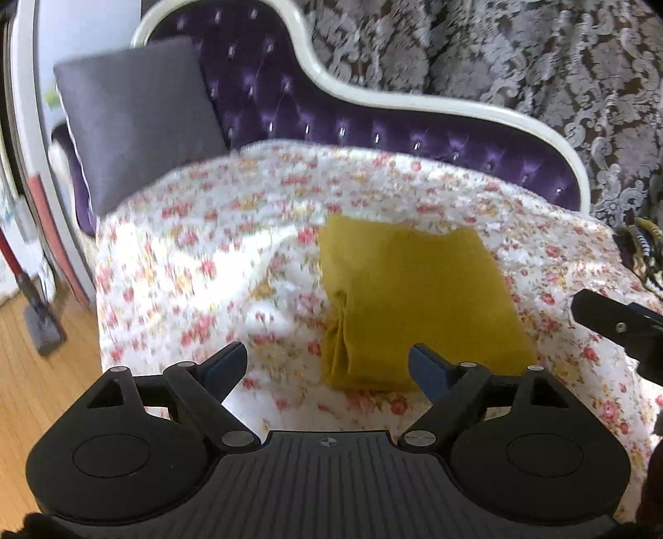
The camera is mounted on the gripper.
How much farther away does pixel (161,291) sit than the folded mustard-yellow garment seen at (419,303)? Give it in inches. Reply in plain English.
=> 4.9 inches behind.
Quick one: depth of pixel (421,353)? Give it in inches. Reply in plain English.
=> Maybe 4.8 inches.
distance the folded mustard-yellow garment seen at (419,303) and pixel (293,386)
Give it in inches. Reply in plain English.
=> Roughly 5.6 inches in a straight line.
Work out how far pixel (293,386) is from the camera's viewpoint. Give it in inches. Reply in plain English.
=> 9.2 inches from the camera.
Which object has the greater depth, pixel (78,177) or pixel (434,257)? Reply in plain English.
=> Looks like pixel (78,177).
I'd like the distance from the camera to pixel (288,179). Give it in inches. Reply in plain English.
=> 21.9 inches.
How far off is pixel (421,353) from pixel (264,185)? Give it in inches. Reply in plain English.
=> Looks like 18.8 inches.
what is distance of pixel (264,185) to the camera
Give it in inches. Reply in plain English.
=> 20.9 inches.
